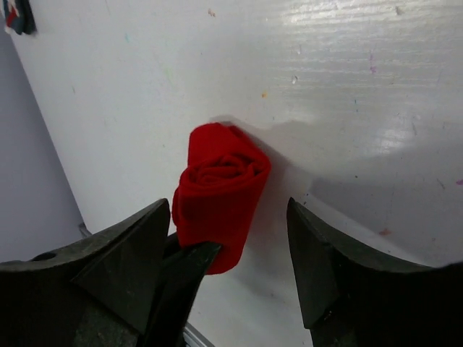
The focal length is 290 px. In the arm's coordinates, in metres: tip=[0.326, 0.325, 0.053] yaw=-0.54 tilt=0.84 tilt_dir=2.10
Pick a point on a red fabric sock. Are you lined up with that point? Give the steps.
Red fabric sock: at (222, 181)
Going straight down, the gripper lands at: (231, 204)
Offset right in the picture ~ -0.007 m
Offset up in the picture ~ 0.011 m
Picture right, in the arm's axes = (cos(yaw), sin(yaw)) = (cos(-0.54), sin(-0.54)) = (0.858, -0.514)
Picture up, in the arm's axes = (-sin(yaw), cos(yaw)) = (0.514, 0.858)
Move = offset right * picture right + offset up * picture up = -0.007 * (0.858, -0.514) + 0.011 * (0.514, 0.858) = (0.000, 0.013) m
Goal = tip + move = (0.326, 0.325) + (0.000, 0.013) = (0.326, 0.338) m
Distance to move = sqrt(0.000**2 + 0.013**2) = 0.013 m
Lined up (within 0.02 m)? 0.013 < 0.02, so yes
